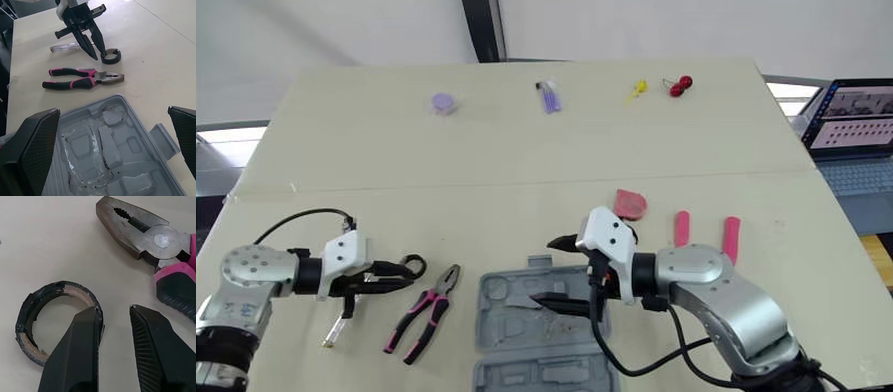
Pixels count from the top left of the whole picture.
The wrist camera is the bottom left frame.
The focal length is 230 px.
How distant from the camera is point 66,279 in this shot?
13.2 cm

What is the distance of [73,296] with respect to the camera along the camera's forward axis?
4.93 inches

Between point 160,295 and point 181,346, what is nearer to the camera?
point 181,346

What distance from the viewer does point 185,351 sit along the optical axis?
0.222 feet

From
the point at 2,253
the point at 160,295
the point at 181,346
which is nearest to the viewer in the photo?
the point at 181,346

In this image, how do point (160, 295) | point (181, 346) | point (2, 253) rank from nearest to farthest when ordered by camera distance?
1. point (181, 346)
2. point (160, 295)
3. point (2, 253)

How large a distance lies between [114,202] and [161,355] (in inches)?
4.01

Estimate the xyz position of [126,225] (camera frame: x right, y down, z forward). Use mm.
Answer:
(16, -39, 129)

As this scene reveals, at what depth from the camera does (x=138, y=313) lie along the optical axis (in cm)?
9.0

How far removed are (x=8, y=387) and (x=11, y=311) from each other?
4.0 cm

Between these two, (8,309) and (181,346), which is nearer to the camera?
(181,346)

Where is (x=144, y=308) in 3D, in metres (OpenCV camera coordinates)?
(0.020, 0.006, 0.097)

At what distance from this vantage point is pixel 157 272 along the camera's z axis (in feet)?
0.403

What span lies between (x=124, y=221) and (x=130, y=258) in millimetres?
21

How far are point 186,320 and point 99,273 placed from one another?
0.179ft

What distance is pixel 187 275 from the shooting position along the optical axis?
114 millimetres

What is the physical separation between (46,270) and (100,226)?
0.143ft

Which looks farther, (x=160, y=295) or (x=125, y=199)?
(x=125, y=199)

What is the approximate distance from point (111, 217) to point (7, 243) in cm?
6.8

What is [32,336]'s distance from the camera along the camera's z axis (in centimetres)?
12.1

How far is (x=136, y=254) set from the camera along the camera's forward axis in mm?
127

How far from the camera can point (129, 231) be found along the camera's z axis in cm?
12.8

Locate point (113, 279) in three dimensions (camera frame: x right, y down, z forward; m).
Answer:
(0.008, -0.008, 0.131)
